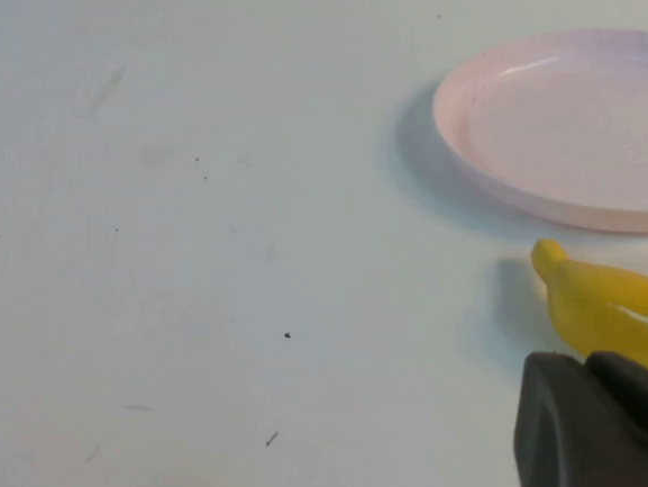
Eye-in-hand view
- In this picture, how far from the camera is the surface at [423, 190], in centimetres?
- 35.6 cm.
- What's the depth to the surface at [381, 263], in centimetres?
- 32.0 cm.
- Measure the straight-line distance from the surface at [225, 100] to the surface at [381, 263]. Answer in centimetres.
- 20.0 cm.
- Could you check if the surface at [589, 125] is closer to the camera than 60 cm? (Y/N)
- Y.
- How much more depth does the surface at [265, 306] have than the surface at [142, 460], in centimetres?
- 5.2 cm.
